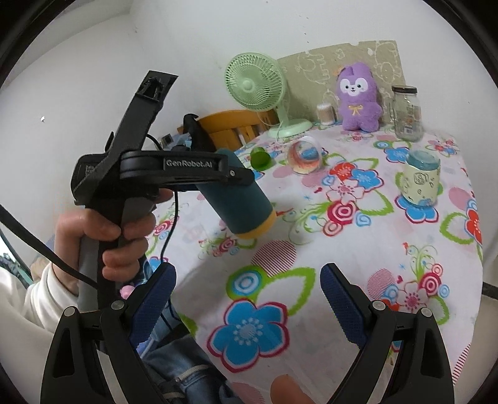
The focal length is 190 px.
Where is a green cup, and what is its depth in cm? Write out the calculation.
Pixel: (260, 159)
Opposite edges: (250, 159), (271, 158)
Span in pixels = √((271 - 250)² + (159 - 158)²) = 21 px
Actual span ≈ 5.0 cm
Depth = focal length × actual span / span in pixels = 190 × 5.0 / 21 = 45.2 cm
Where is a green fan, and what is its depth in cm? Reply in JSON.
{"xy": [255, 79], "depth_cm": 48.0}
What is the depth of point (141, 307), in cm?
7.0
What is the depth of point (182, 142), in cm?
123.8
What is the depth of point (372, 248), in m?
0.194
